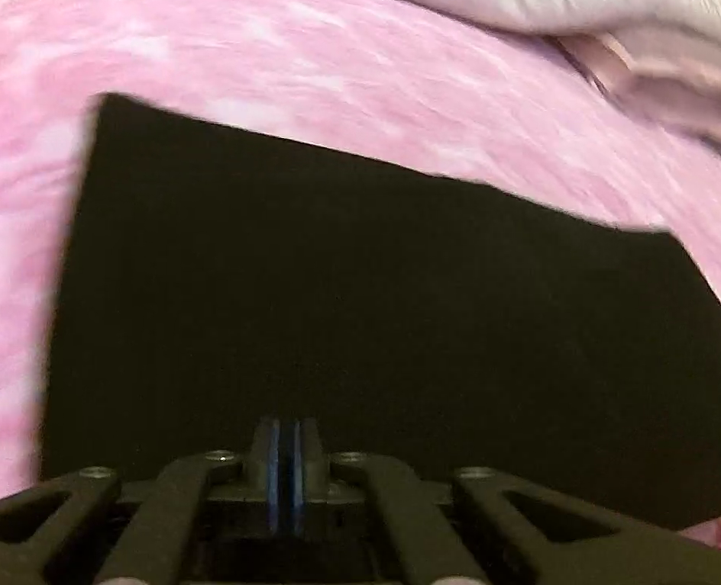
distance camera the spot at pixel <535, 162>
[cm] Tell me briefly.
The spot at pixel <535, 162> has a depth from the camera of 53.5cm.
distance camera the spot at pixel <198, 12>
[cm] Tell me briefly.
The spot at pixel <198, 12> has a depth from the camera of 49.7cm.
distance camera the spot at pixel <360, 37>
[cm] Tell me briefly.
The spot at pixel <360, 37> has a depth from the camera of 61.3cm.
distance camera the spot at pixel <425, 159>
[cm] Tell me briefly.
The spot at pixel <425, 159> has a depth from the camera of 43.5cm.
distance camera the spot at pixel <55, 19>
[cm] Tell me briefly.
The spot at pixel <55, 19> has a depth from the camera of 38.7cm.
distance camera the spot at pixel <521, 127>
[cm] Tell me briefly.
The spot at pixel <521, 127> has a depth from the camera of 60.2cm.
